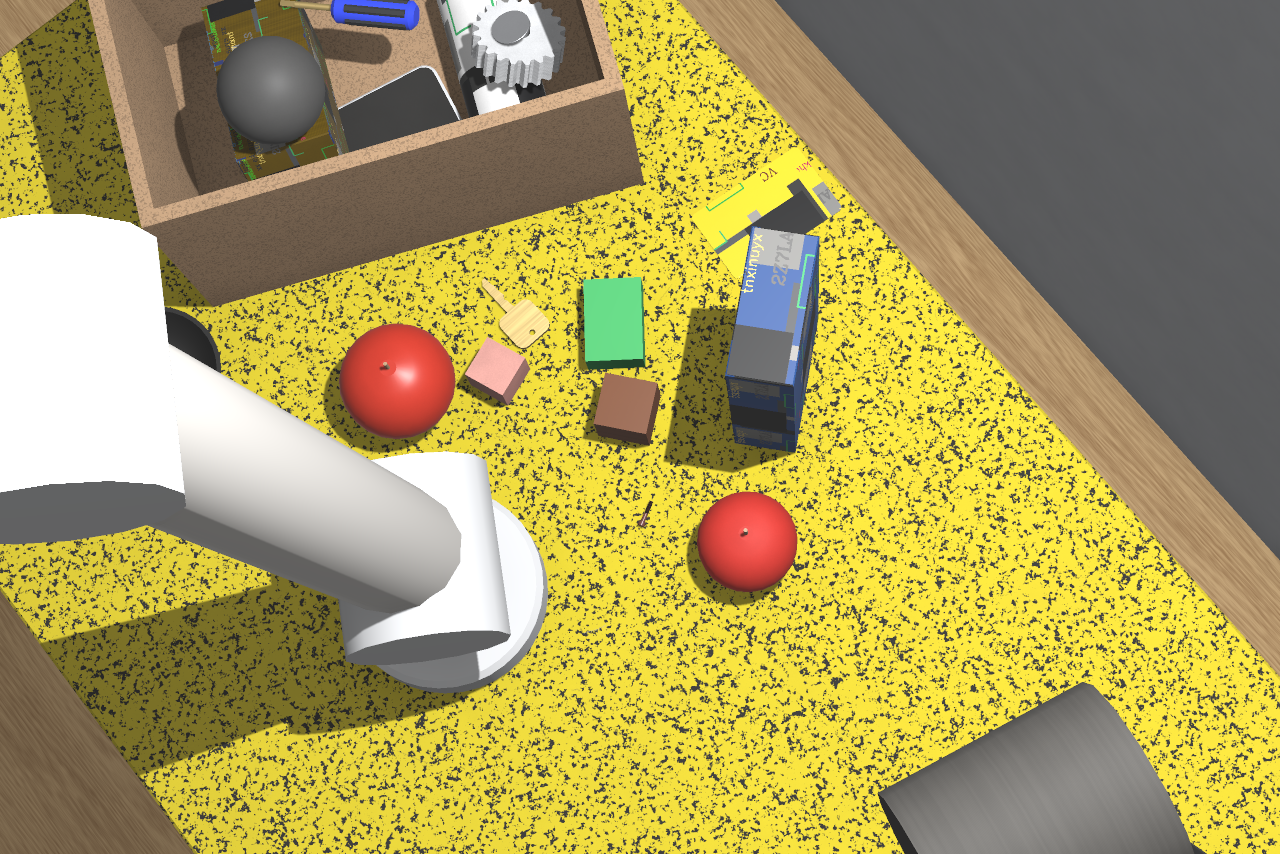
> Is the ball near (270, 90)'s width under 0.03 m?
No.
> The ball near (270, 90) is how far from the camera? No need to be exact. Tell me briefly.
Maybe 1.4 m.
